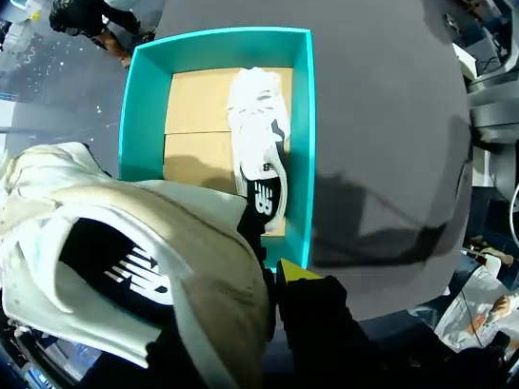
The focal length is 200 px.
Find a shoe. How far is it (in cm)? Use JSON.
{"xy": [259, 121], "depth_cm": 30.1}
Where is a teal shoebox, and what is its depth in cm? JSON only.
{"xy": [229, 47], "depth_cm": 28.4}
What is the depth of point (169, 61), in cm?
30.5
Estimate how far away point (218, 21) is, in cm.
35.5
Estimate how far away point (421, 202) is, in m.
0.414
